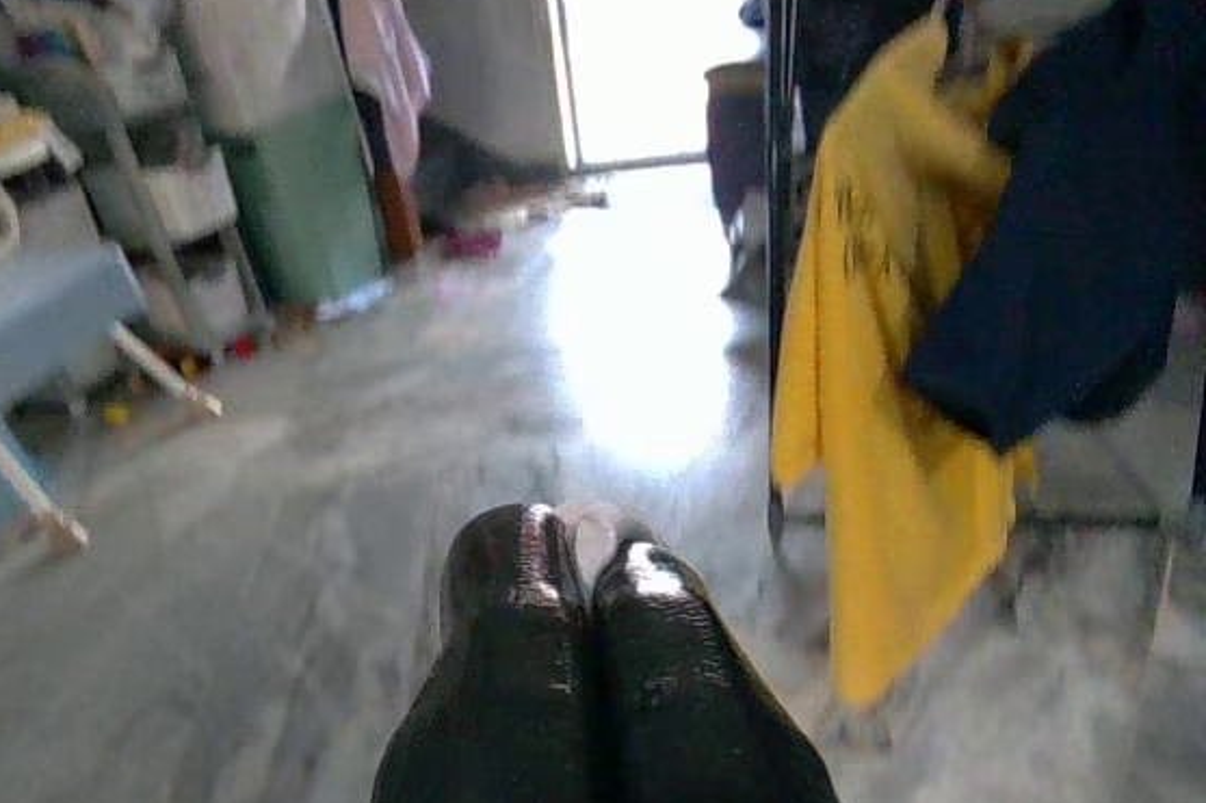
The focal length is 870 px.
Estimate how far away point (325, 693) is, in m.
1.24
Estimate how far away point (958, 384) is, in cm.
64.1
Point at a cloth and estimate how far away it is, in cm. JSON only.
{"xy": [910, 174], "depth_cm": 66.4}
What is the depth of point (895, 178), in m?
0.66
